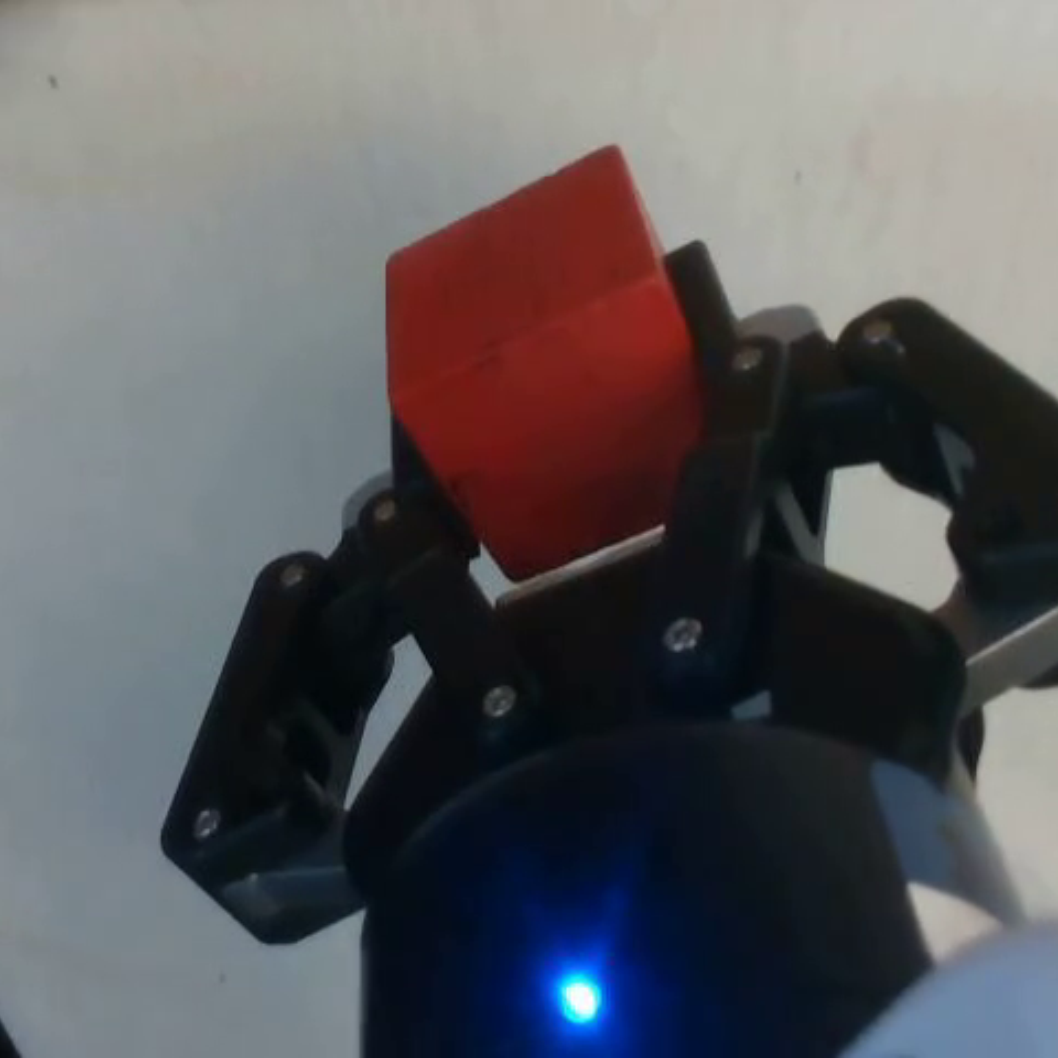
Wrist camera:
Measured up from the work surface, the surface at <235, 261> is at 0.0 centimetres.
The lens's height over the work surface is 37.3 centimetres.
